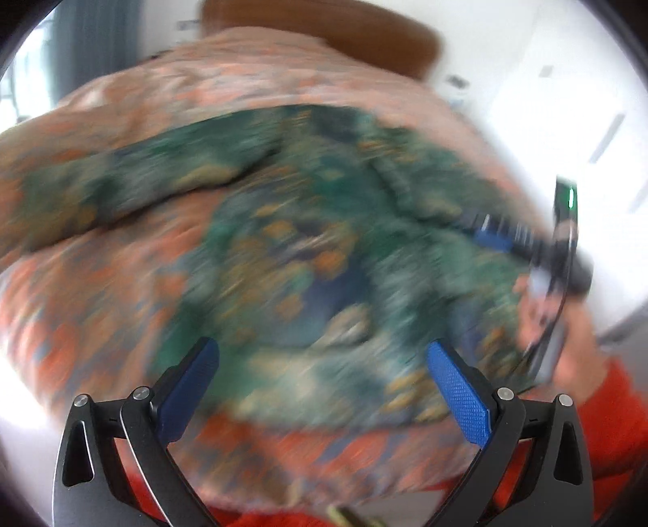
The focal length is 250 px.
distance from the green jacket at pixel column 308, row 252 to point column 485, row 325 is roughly 8.4 inches
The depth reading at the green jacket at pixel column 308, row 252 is 9.5 inches.
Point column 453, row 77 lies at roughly 53.8 inches from the camera.
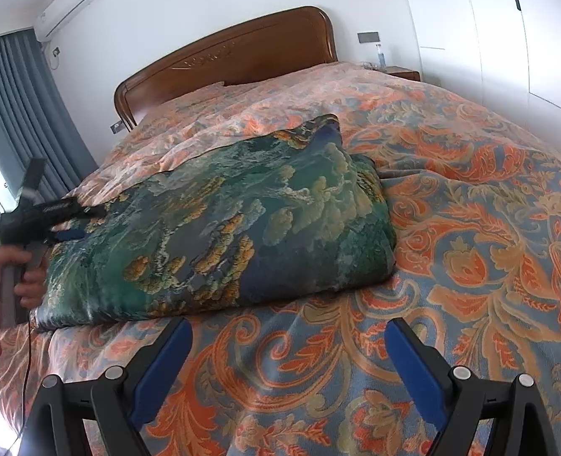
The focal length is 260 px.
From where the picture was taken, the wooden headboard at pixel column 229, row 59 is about 59.6 inches away.
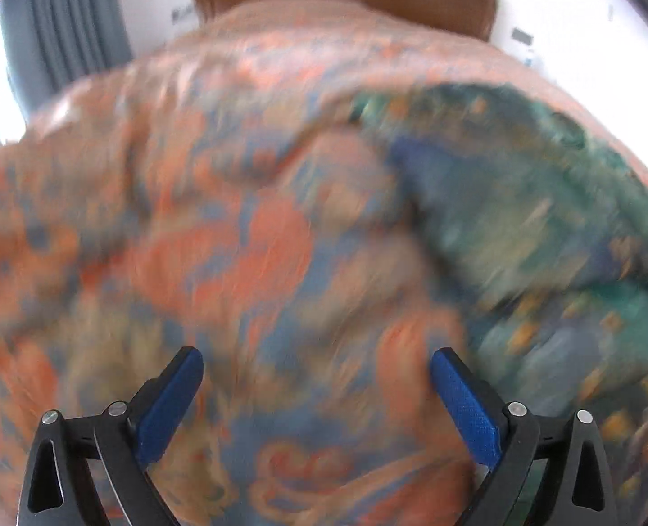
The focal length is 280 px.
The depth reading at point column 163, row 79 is 11.2 inches.
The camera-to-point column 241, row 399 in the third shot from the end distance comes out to 6.6 inches.
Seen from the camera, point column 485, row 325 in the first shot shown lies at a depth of 9.2 inches.
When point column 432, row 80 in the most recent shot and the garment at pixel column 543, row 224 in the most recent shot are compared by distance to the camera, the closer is the garment at pixel column 543, row 224 in the most recent shot.
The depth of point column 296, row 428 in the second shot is 4.5 inches.
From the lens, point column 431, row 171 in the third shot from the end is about 17.6 inches away.
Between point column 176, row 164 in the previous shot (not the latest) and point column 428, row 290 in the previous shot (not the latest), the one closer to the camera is point column 428, row 290 in the previous shot (not the latest).
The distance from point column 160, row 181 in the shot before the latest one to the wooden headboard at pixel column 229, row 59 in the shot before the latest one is 63.5 inches.
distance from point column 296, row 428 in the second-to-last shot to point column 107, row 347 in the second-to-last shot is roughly 7.8 inches
